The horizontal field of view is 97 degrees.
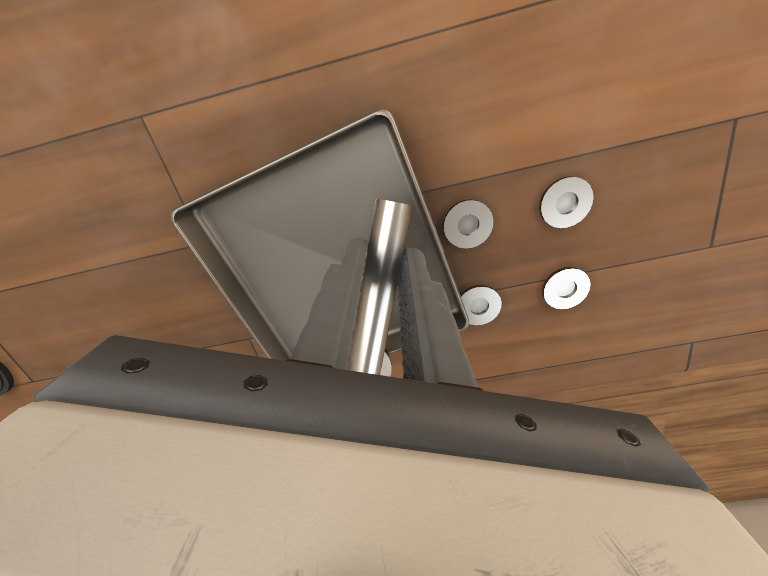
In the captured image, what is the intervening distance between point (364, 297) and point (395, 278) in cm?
2.2

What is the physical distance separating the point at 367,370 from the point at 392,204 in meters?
0.10

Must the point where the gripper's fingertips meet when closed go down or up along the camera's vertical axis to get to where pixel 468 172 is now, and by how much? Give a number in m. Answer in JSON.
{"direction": "up", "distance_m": 0.064}

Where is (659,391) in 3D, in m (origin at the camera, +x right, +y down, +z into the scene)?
(1.048, 0.394, 1.291)

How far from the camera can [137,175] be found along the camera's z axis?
0.786ft

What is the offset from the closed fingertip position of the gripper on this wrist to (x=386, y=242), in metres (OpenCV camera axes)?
(0.002, -0.010, -0.015)

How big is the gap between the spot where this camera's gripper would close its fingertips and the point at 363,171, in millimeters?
67

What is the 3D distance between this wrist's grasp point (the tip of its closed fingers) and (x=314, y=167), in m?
0.08

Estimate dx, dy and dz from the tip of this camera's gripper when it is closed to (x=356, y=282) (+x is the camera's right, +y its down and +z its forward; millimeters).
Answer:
(-12, 14, -60)

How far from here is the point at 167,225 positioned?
25.5cm

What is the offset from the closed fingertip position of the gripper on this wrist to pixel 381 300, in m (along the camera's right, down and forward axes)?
(-0.001, 0.023, -0.007)

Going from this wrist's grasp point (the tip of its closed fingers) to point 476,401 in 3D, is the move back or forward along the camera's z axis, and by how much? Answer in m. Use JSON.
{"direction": "back", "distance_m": 0.130}

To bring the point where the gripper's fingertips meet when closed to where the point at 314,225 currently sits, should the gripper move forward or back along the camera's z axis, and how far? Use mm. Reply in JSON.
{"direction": "forward", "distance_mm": 39}

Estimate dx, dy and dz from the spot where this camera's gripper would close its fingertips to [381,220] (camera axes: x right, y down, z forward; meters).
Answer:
(-0.001, -0.022, -0.017)

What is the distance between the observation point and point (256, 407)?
0.07m

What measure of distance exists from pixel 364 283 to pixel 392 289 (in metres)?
0.02

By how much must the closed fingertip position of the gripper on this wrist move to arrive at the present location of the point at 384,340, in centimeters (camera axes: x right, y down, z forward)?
(0.1, 4.9, 0.4)

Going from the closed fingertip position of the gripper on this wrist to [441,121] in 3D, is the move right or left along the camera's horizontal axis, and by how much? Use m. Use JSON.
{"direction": "right", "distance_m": 0.038}

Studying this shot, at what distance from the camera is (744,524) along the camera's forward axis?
1495 millimetres

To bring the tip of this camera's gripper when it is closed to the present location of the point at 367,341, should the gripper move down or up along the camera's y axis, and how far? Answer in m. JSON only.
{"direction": "down", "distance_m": 0.049}
